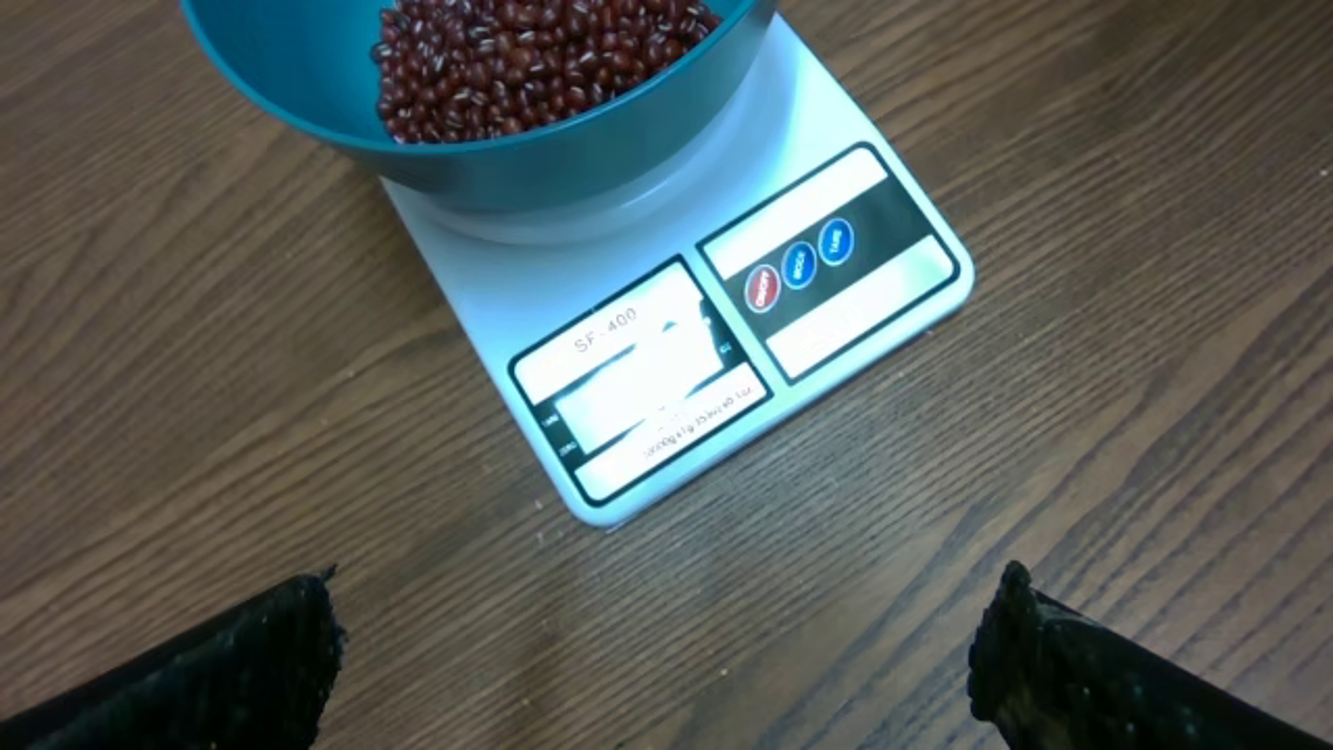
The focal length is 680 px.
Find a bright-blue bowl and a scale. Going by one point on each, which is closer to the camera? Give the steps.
Bright-blue bowl: pixel (288, 44), depth ≈ 19.7 cm
Scale: pixel (673, 305), depth ≈ 21.9 cm
Depths: 19.7 < 21.9
Closer to the camera: bright-blue bowl
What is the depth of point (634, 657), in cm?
21.1
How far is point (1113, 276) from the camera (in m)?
0.225
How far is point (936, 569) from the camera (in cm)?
20.8
